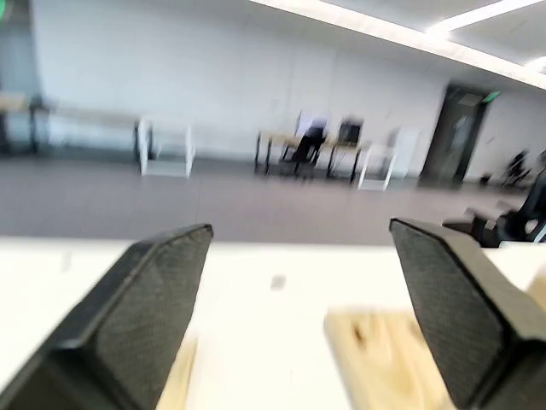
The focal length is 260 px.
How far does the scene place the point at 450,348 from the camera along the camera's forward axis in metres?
0.065

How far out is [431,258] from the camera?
7.2cm

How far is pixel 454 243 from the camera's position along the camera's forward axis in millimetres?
68

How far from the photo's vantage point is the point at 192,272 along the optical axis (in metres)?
0.086

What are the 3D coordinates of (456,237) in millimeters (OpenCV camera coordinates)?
(48, 5, 70)

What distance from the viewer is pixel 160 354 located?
6.6 cm

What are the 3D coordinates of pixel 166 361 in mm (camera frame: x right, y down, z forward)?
(-30, 38, 68)

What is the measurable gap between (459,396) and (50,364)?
85 millimetres

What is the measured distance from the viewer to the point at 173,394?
0.260 m

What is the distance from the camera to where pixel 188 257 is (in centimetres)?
8.3

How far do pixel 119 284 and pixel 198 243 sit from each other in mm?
37

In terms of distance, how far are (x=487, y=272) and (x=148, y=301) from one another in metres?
0.080

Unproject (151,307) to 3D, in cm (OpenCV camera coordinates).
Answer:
(-3.1, 2.2, 6.2)

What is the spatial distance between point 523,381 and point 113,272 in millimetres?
88

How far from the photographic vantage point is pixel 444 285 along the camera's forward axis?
67mm

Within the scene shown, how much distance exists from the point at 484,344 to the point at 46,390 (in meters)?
0.083

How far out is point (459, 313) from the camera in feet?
0.202

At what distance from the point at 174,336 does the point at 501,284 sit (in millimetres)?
82
